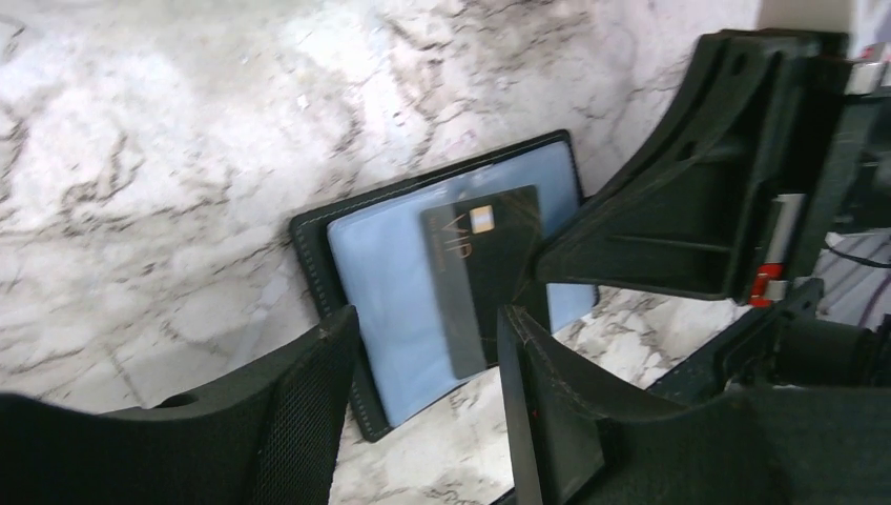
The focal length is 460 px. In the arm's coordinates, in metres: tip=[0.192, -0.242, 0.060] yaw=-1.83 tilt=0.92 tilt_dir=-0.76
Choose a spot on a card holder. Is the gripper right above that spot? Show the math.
Card holder: at (310, 223)
Going straight down, the gripper lands at: (372, 294)
Offset right in the image ≈ -0.024 m
Offset up in the image ≈ 0.029 m
Image right, in the arm's axes = (cos(yaw), sin(yaw)) = (cos(-1.83), sin(-1.83)) = (-0.256, -0.967)
Image up, in the arm's axes = (-sin(yaw), cos(yaw)) = (0.967, -0.256)
Move = offset right · image right + offset up · image up = -0.024 · (-0.256, -0.967) + 0.029 · (0.967, -0.256) = (0.034, 0.016) m
Target = tip + move = (0.192, -0.242) + (0.034, 0.016) = (0.226, -0.226) m
Length of the move = √(0.034² + 0.016²) = 0.038 m
Lined up (within 0.02 m)? 0.038 ≥ 0.02, so no
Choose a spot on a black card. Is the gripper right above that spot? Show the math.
Black card: at (480, 230)
Going straight down, the gripper lands at: (372, 294)
Offset right in the image ≈ 0.048 m
Offset up in the image ≈ 0.024 m
Image right, in the arm's axes = (cos(yaw), sin(yaw)) = (cos(-1.83), sin(-1.83)) = (-0.256, -0.967)
Image up, in the arm's axes = (-sin(yaw), cos(yaw)) = (0.967, -0.256)
Move = offset right · image right + offset up · image up = 0.048 · (-0.256, -0.967) + 0.024 · (0.967, -0.256) = (0.011, -0.053) m
Target = tip + move = (0.192, -0.242) + (0.011, -0.053) = (0.203, -0.295) m
Length of the move = √(0.011² + (-0.053)²) = 0.054 m
Lined up (within 0.02 m)? 0.054 ≥ 0.02, so no
